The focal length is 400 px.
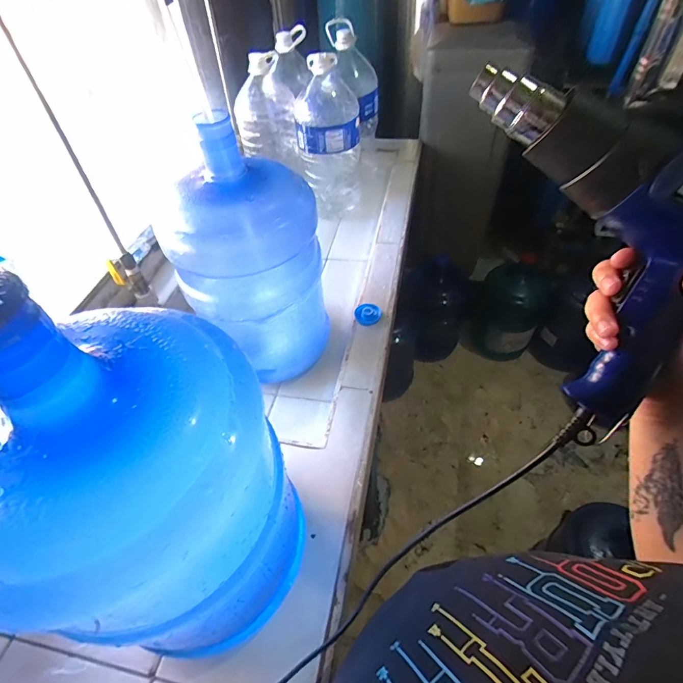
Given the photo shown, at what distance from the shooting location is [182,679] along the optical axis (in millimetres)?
476

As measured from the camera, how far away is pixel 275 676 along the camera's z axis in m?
0.477

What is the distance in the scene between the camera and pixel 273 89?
105.5cm

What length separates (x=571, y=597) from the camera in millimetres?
233

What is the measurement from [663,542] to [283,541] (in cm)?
35.1

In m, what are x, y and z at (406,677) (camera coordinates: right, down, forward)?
(0.038, 0.197, 0.237)

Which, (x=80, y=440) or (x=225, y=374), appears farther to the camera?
(x=225, y=374)

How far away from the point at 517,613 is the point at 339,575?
1.182 feet

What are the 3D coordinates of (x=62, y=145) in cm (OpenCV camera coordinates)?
(-42.8, -30.1, 62.0)

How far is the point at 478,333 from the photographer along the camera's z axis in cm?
165.9

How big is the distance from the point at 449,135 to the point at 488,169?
15.5cm

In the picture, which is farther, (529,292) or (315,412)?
(529,292)

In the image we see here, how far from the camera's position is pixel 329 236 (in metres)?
1.109

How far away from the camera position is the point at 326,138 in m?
0.963

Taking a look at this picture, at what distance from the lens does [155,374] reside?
0.955 feet

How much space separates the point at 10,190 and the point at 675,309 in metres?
0.848

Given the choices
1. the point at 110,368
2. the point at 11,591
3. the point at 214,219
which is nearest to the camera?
the point at 11,591

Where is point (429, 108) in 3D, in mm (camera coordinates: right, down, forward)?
(250, -659, 1144)

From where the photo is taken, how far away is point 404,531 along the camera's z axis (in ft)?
4.263

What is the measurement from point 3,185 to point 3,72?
15.4 cm

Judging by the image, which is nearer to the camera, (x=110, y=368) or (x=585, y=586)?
(x=585, y=586)

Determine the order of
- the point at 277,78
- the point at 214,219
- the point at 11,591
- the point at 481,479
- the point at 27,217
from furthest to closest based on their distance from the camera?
the point at 481,479 → the point at 277,78 → the point at 27,217 → the point at 214,219 → the point at 11,591
